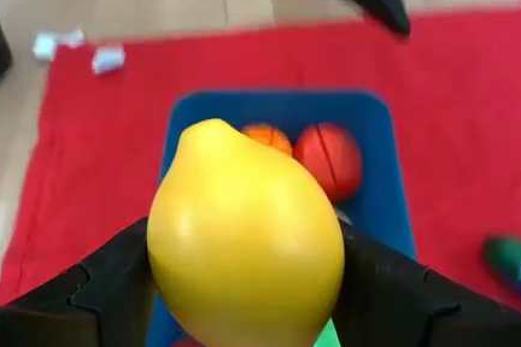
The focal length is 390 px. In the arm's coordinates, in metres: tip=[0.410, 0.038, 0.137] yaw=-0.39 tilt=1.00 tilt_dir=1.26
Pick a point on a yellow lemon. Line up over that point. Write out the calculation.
Yellow lemon: pixel (245, 252)
Spot straight below the gripper: (241, 235)
Error right in the picture ≈ 0.002 m
Error up in the picture ≈ -0.019 m
Picture right, in the arm's axes = (cos(yaw), sin(yaw)) = (cos(-0.39), sin(-0.39)) = (0.925, -0.380)
Picture up, in the arm's axes = (-sin(yaw), cos(yaw)) = (0.380, 0.925)
Move = error right · picture right + error up · picture up = 0.002 · (0.925, -0.380) + (-0.019) · (0.380, 0.925) = (-0.005, -0.018) m
New position = tip + move = (0.410, 0.038) + (-0.005, -0.018) = (0.405, 0.020) m
Distance to move = √((-0.005)² + (-0.018)²) = 0.019 m
Lined up to begin with (within 0.02 m)? 0.019 < 0.02, so yes
